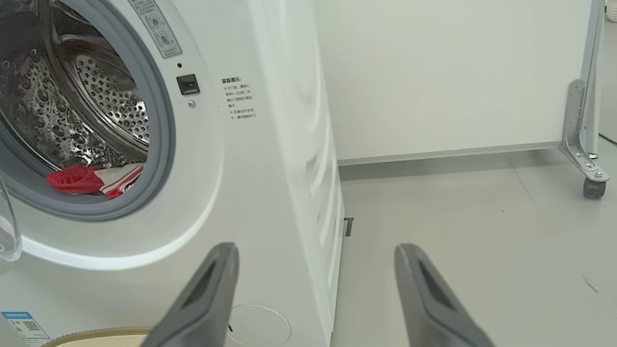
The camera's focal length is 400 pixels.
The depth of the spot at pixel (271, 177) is 19.0 inches.
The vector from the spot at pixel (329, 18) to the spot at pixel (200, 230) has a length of 24.4 inches.
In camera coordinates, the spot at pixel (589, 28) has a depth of 35.7 inches.
